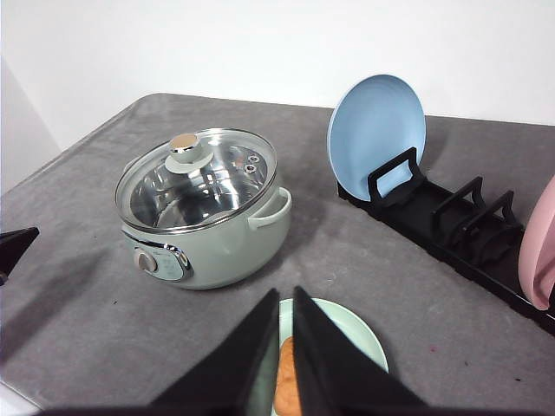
[INFO] the blue plate near (x=375, y=130) vs the green plate near (x=368, y=342) depth delta: 183 mm
[INFO] depth reading for the spot at (x=94, y=306): 597 mm
[INFO] the spot at (x=256, y=275) depth: 592 mm
[INFO] depth at the spot at (x=158, y=125): 1019 mm
[INFO] the spot at (x=530, y=149) z-depth: 713 mm
[INFO] the spot at (x=408, y=95) camera range: 641 mm
[INFO] camera depth of the spot at (x=29, y=91): 1472 mm
[INFO] the spot at (x=395, y=88) depth: 632 mm
